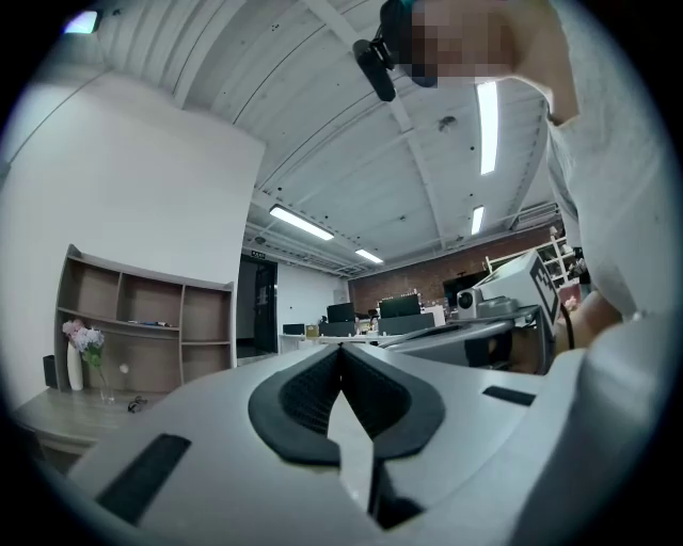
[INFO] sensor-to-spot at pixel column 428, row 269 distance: 4.38 m
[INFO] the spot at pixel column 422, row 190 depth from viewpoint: 2.35 m
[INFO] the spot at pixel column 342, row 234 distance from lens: 3.53 m
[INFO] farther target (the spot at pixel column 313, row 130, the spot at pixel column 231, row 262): the spot at pixel column 313, row 130
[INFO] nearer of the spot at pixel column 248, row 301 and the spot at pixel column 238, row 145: the spot at pixel column 238, row 145
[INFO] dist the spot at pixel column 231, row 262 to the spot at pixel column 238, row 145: 1.14 m
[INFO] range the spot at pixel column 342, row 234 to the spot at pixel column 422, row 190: 1.85 m
